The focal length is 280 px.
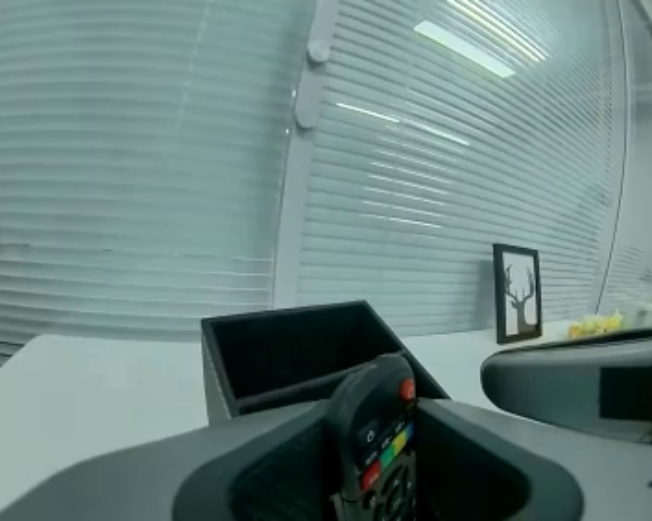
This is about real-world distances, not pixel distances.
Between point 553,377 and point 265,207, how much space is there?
38.6cm

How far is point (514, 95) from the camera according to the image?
1.556 ft

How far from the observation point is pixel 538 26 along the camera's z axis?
1.484ft

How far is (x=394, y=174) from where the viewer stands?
0.44m

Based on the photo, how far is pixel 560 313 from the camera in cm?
67.4

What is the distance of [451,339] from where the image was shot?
523mm

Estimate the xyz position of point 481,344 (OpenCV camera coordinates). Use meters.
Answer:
(0.314, 0.176, 0.503)

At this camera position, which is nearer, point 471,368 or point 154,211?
point 154,211

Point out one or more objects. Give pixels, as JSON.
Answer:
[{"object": "box", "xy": [298, 350]}, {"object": "black remote control", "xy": [379, 468]}]

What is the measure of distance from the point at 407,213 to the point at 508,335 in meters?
0.34

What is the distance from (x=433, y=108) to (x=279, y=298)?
41.6cm

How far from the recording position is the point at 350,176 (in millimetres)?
423

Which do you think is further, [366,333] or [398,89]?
[398,89]

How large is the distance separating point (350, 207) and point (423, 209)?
14.1cm

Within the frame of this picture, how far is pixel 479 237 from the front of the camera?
52.0cm

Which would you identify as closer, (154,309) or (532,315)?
(154,309)

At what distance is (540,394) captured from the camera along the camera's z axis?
9.1 cm

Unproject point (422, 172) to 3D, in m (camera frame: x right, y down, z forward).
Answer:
(0.165, -0.156, 0.455)
